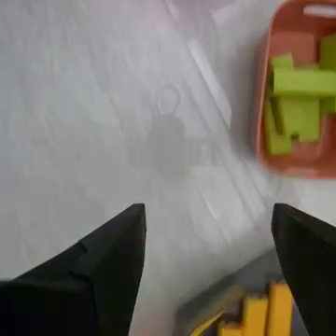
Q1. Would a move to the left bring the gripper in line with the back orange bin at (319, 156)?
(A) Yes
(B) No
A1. (B) No

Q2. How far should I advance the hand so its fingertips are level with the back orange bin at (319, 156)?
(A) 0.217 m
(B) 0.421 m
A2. (A) 0.217 m

